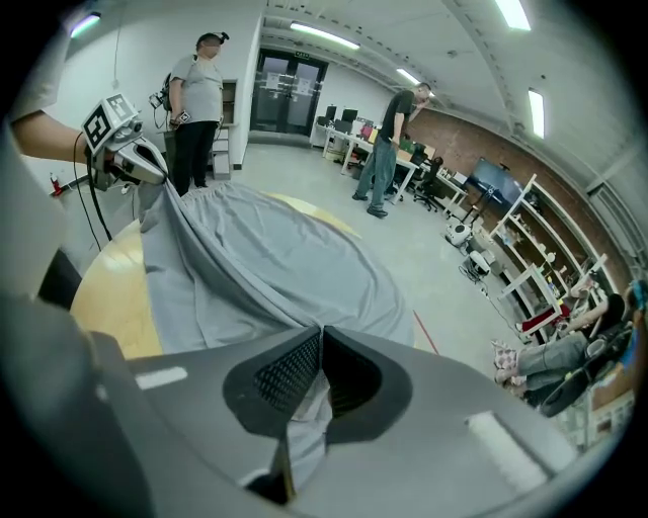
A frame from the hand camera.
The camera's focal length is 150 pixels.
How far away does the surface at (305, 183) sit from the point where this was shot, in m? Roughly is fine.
~2.20 m
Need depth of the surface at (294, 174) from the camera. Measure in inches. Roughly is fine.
~93 in
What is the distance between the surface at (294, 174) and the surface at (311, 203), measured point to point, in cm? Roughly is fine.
~95 cm
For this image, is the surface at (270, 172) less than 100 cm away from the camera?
nope
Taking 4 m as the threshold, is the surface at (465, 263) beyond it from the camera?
nope
